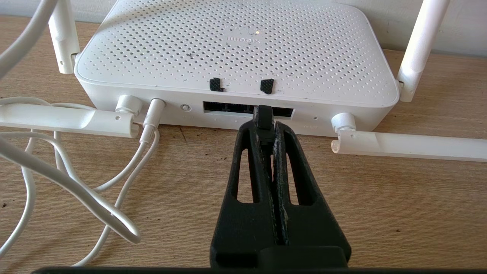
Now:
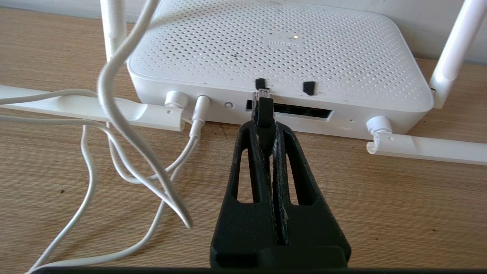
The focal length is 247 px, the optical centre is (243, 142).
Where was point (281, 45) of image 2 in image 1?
[241, 41]
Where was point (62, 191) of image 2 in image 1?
[4, 204]
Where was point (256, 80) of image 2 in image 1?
[211, 80]
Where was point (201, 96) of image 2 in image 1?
[154, 100]
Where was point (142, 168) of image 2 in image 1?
[93, 176]
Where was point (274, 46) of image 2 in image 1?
[234, 43]
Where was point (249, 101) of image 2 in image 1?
[205, 102]
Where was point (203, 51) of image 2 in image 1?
[157, 51]
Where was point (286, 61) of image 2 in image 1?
[244, 58]
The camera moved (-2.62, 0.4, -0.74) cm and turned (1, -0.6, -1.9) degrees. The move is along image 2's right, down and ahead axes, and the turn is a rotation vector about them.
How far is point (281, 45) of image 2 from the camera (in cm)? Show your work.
Match in image 1: (241, 41)
Lens distortion: small
With the camera's turn undone = (241, 41) rotated by (-1, 0.6, 1.9) degrees = (247, 46)
Parallax in x = 247 - 281 = -34 px
Pixels from centre = 247 - 243 = 4 px
Depth = (focal length * move right - pixels from centre * move ahead) / parallax = (247 * (-2.62) - 4 * (-0.74)) / (-34) = (-647.14 - (-2.96)) / (-34) = -644.18 / (-34) = 18.9 cm
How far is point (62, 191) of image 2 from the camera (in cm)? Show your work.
Match in image 1: (4, 204)
Lens distortion: small
With the camera's turn undone = (4, 204) rotated by (-1, 0.6, 1.9) degrees = (6, 200)
Parallax in x = 6 - 62 = -56 px
Pixels from centre = 6 - 243 = -237 px
Depth = (focal length * move right - pixels from centre * move ahead) / parallax = (247 * (-2.62) - (-237) * (-0.74)) / (-56) = (-647.14 - 175.38) / (-56) = -822.52 / (-56) = 14.7 cm
